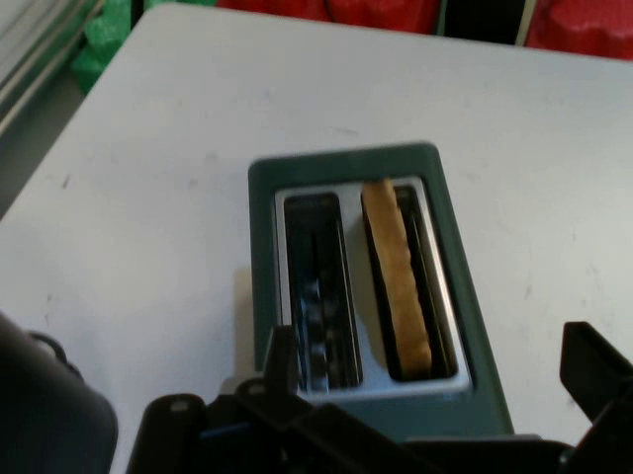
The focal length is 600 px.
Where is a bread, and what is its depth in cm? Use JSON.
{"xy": [381, 207], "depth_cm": 33.5}
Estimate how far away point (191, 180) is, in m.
0.614
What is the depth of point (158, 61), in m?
0.723
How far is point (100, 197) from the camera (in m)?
0.607
